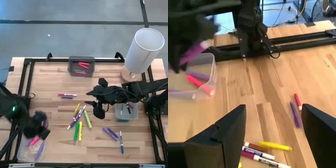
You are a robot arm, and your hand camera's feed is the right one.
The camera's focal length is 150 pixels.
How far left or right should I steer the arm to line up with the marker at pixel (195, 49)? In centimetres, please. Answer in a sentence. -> The side offset from the fingertips to the marker at pixel (195, 49) works out to 14.8 centimetres to the left.
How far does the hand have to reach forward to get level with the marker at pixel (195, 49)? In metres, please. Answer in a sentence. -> For the fingertips to be even with the marker at pixel (195, 49), the arm must advance 0.222 metres.
